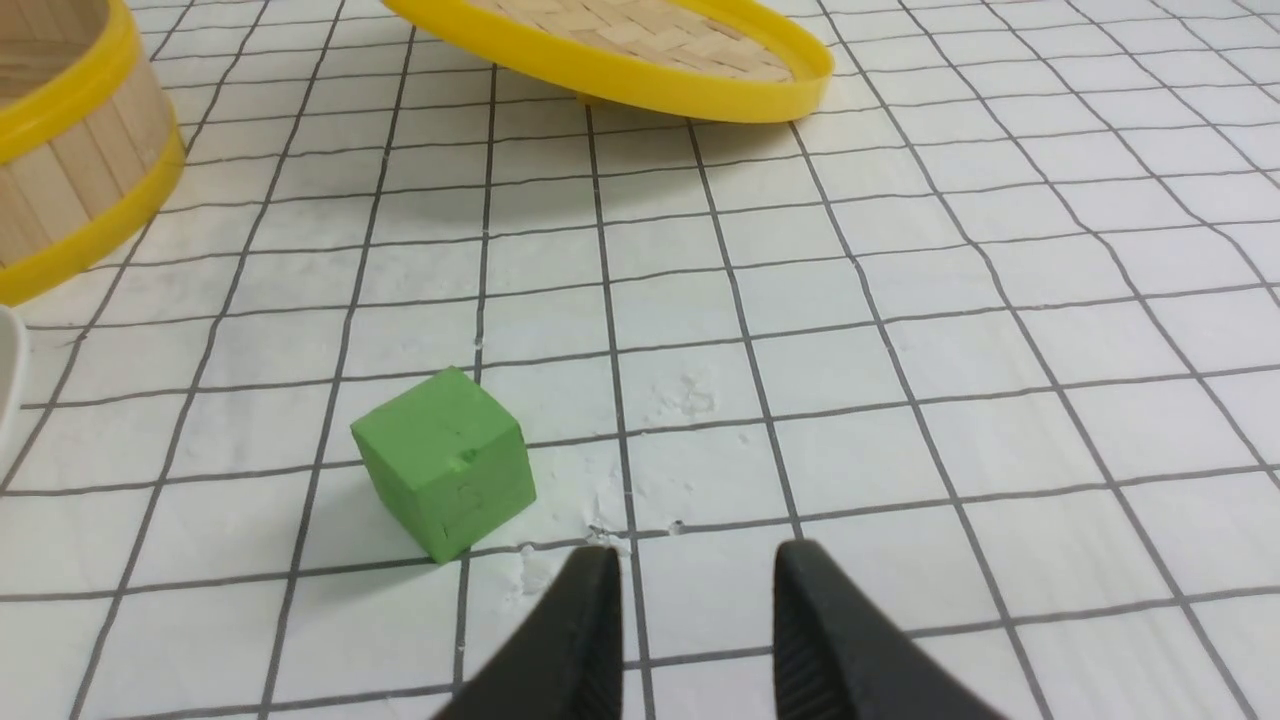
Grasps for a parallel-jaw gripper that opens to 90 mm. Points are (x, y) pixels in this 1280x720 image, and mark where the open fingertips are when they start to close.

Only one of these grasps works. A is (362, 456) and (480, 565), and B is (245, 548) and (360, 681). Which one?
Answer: A

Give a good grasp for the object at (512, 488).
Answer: [[365, 541], [530, 432]]

